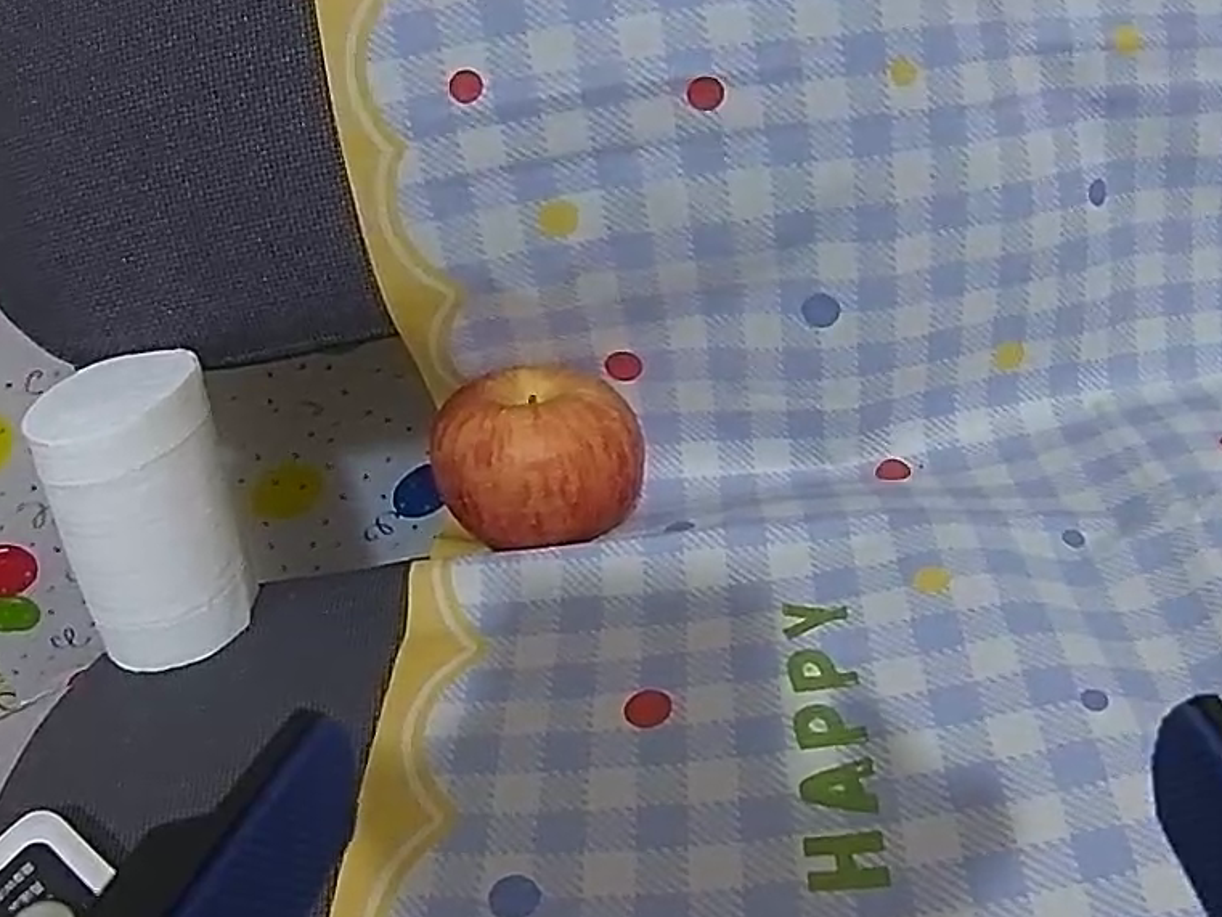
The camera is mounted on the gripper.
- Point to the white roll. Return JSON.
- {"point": [140, 530]}
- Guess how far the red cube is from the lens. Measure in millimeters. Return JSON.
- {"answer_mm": null}
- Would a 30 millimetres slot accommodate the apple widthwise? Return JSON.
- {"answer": false}
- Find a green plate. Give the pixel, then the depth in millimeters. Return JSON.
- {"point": null, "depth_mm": null}
